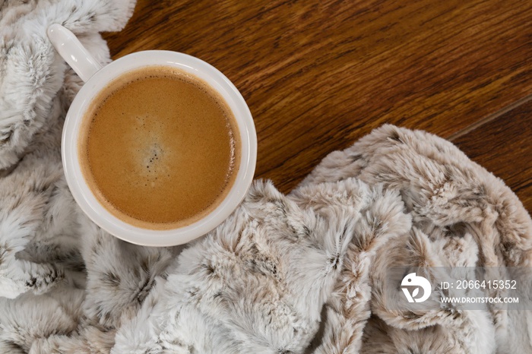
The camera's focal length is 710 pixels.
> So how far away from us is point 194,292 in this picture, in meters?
It's about 0.333 m away.
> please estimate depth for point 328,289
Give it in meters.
0.339 m or so.
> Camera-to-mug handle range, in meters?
Roughly 0.326 m from the viewpoint.
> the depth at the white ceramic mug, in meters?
Roughly 0.332 m from the viewpoint.
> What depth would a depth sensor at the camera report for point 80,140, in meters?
I'd estimate 0.338 m.
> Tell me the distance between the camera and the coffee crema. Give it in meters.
Around 0.336 m.
